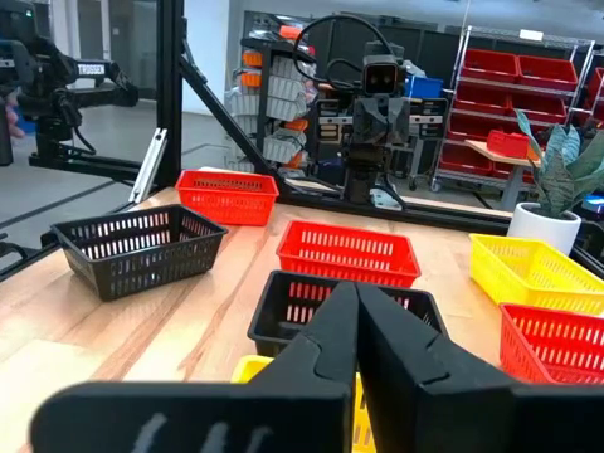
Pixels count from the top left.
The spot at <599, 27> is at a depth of 149.1 in.
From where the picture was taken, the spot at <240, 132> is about 28.4 in away.
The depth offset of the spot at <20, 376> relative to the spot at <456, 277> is -9.6 in.
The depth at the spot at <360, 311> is 3.4 in.
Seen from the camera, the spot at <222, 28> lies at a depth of 170.0 in.
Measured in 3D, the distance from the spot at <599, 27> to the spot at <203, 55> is 156.2 in.
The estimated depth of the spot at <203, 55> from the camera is 173.8 in.
